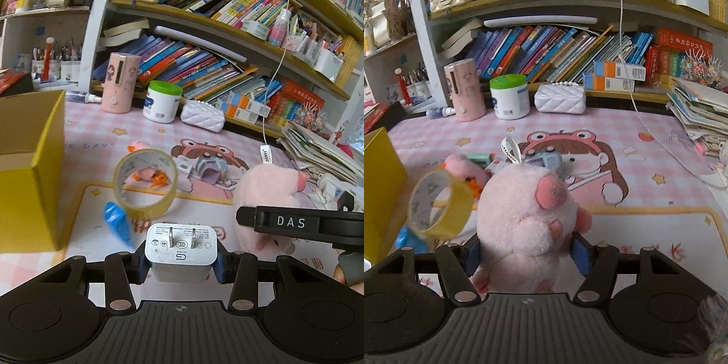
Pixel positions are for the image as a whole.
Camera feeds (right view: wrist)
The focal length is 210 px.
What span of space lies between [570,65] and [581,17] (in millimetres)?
159

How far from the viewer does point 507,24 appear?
0.462 metres

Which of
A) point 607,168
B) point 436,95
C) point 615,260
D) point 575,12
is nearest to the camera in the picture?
point 615,260

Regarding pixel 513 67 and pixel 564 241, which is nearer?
pixel 564 241

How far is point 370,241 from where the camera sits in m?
0.217

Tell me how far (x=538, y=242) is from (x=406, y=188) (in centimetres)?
35.7

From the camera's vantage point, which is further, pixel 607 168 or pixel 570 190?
pixel 607 168

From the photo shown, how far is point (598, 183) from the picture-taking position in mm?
326

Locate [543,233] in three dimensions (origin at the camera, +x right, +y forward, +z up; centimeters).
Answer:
(-0.1, 10.7, -2.7)

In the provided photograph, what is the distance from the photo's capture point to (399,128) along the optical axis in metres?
0.579

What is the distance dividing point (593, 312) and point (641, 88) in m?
0.633

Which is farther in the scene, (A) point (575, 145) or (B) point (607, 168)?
(A) point (575, 145)

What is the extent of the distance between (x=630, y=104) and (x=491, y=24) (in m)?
0.455

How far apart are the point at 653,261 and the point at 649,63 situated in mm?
633

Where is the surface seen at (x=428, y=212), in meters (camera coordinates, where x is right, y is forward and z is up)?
(-0.173, 0.273, -0.044)

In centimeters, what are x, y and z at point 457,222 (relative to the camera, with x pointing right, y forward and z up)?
(-11.0, 24.0, -5.1)

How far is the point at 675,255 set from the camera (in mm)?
221

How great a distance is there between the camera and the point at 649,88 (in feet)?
1.755

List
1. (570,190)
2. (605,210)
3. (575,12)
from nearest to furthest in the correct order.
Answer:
(605,210)
(570,190)
(575,12)

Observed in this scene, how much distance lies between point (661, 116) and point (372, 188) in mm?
680

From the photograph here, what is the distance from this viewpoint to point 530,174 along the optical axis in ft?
0.377

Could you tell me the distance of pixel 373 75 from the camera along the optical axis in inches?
23.39

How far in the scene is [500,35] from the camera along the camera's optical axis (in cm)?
50.8
